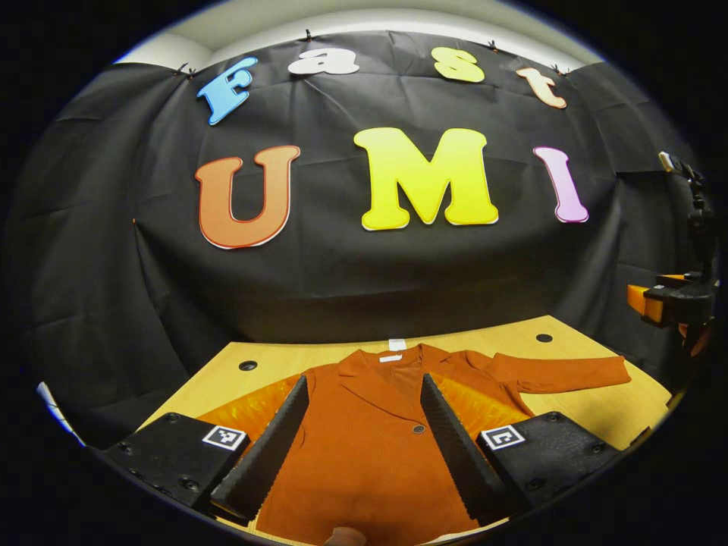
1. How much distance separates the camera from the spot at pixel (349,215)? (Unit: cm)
Roughly 55.0 cm.
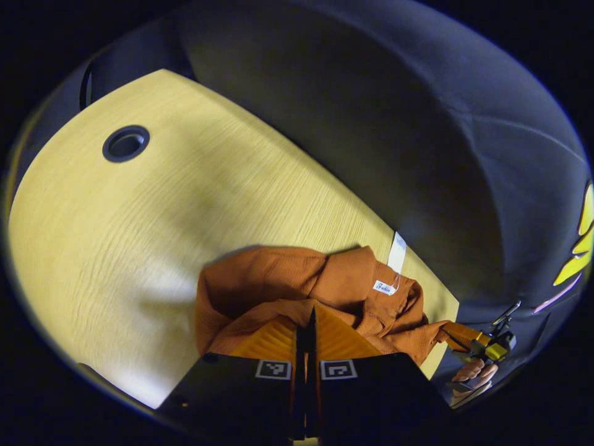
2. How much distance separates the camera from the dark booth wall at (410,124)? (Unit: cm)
Roughly 13.5 cm.
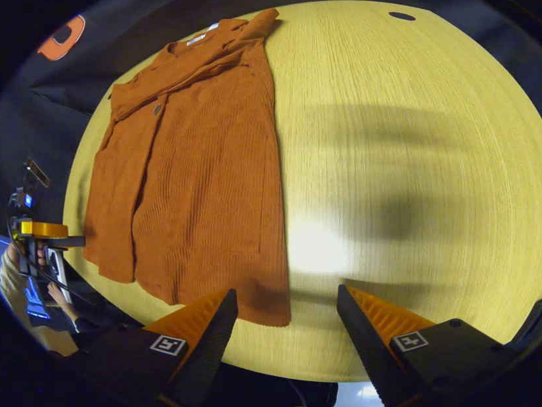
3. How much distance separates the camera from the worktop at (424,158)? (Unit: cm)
Roughly 14.7 cm.
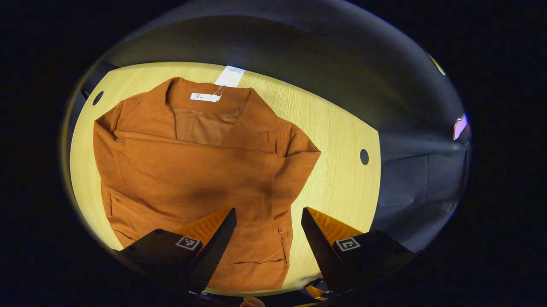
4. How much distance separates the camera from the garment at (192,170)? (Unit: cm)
Roughly 17.8 cm.
